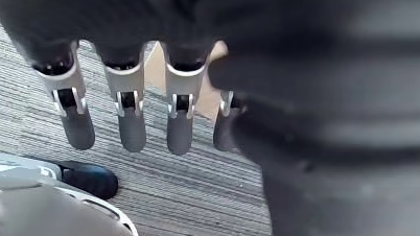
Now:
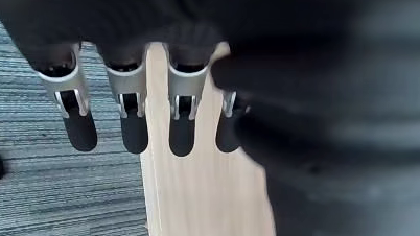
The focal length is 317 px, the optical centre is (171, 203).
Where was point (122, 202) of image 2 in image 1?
out of view
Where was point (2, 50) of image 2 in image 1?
[214, 153]
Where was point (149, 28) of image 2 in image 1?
on the gripper
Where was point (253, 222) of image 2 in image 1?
out of view
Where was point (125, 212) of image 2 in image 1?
out of view
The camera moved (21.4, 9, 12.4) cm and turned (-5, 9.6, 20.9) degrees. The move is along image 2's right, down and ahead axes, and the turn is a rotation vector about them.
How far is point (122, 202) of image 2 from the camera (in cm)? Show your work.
In image 1: out of view, so can't triangulate
Depth by eye ≈ 63.8 cm
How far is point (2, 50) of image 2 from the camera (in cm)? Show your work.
In image 1: (214, 153)
Lens distortion: small
Corrected for the turn = (214, 153) rotated by (5, -9.6, -20.9) degrees = (136, 122)
Disparity in x = 136 - 2 = 134 px
Pixels from centre = 136 - 171 = -35 px
Depth = (focal length · move right - pixels from centre · move ahead) / disparity = (317 · 21.4 - (-35) · 12.4) / 134 = (6783.8 - (-434)) / 134 = 7217.8 / 134 = 53.9 cm
